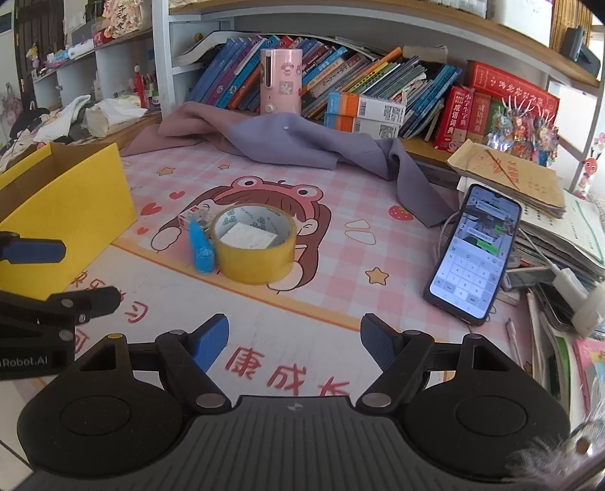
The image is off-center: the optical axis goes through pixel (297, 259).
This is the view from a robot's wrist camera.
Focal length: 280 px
1. so where's the phone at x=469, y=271 relative to the camera? x, y, z please, in centimetres, axes x right, y down, z forward.
(18.4, 2.1, 25.2)
2. Roughly where is the yellow tape roll relative to the camera, in centimetres? Use x right, y down, z forward for the axes and give x, y, z.
(-3.7, 1.4, 26.1)
